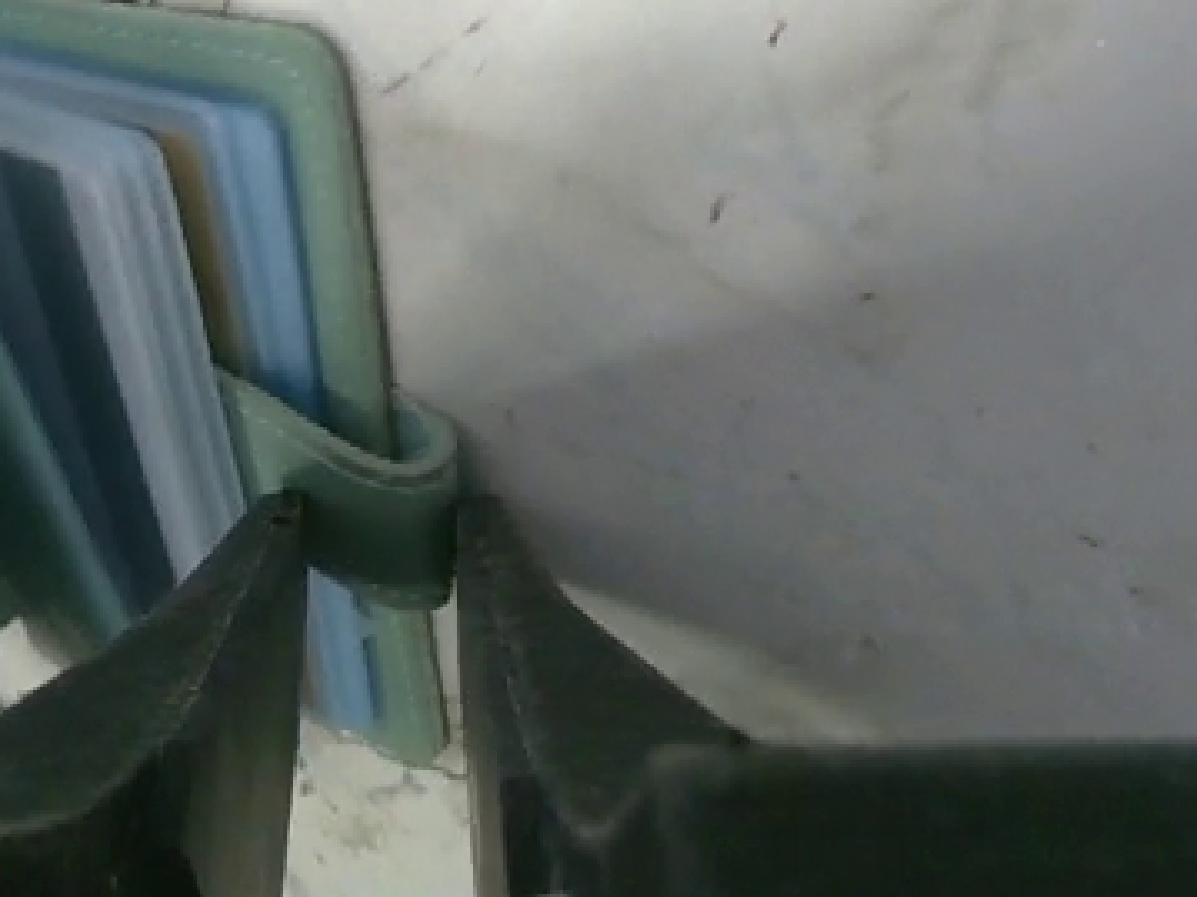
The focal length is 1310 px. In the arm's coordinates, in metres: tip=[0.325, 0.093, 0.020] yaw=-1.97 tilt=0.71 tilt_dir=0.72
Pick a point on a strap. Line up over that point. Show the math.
Strap: pixel (375, 511)
Spot straight below the gripper: (389, 524)
Offset right in the image ≈ 0.000 m
Offset up in the image ≈ 0.003 m
Image right, in the arm's axes = (cos(yaw), sin(yaw)) = (cos(-1.97), sin(-1.97)) = (-0.389, -0.921)
Image up, in the arm's axes = (-sin(yaw), cos(yaw)) = (0.921, -0.389)
Move = offset right · image right + offset up · image up = 0.000 · (-0.389, -0.921) + 0.003 · (0.921, -0.389) = (0.003, -0.001) m
New position = tip + move = (0.325, 0.093) + (0.003, -0.001) = (0.328, 0.092) m
Distance to move = √(0.003² + (-0.001)²) = 0.003 m
Lined up already (within 0.02 m)? 0.003 < 0.02, so yes
